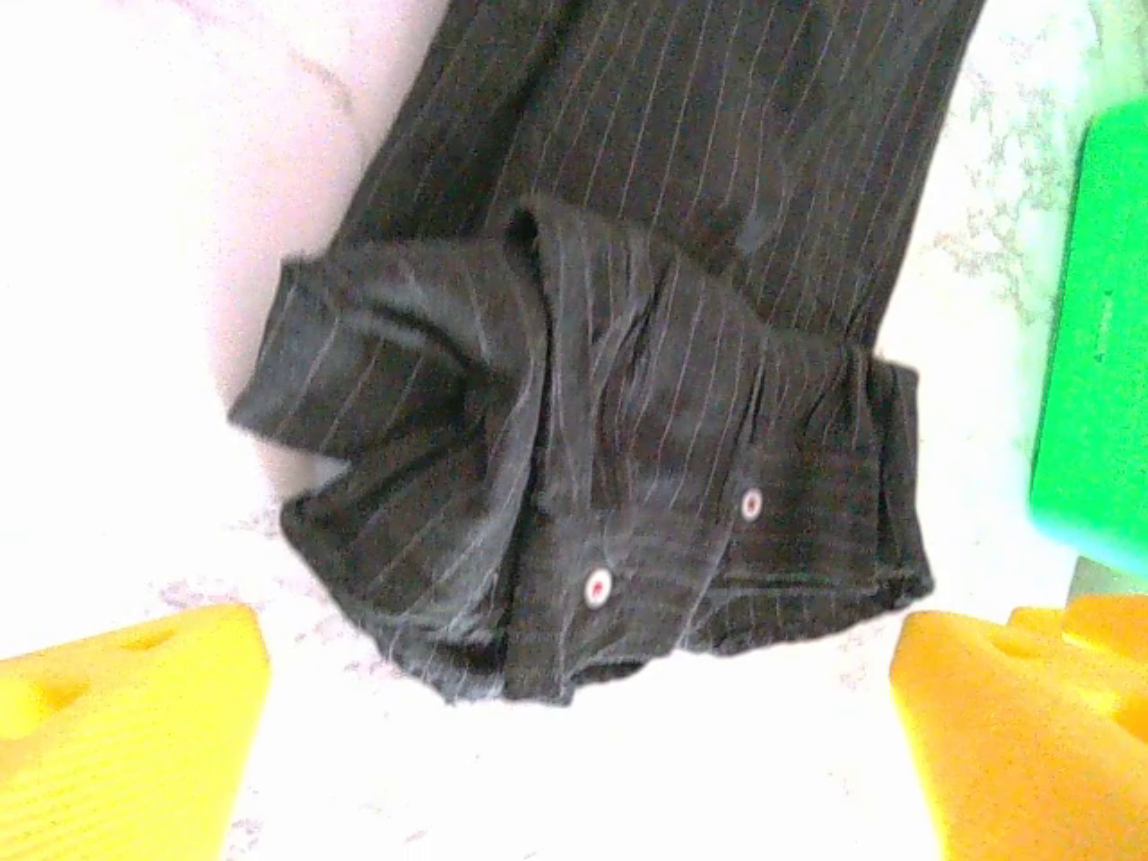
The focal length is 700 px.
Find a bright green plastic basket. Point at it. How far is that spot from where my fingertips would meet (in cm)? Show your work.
Where the fingertips would meet: at (578, 646), depth ≈ 9.5 cm
Bright green plastic basket: at (1095, 341), depth ≈ 46.9 cm
Ahead = object depth − fingertip depth = 46.9 − 9.5 = 37.4 cm
Right of the fingertips ≈ 35.3 cm
Down from the fingertips ≈ -8.8 cm
Distance = √(ahead² + right² + down²) = √(37.4² + 35.3² + (-8.8)²) = 52.2 cm
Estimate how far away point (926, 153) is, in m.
0.333
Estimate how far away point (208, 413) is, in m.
0.176
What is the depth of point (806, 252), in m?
0.293
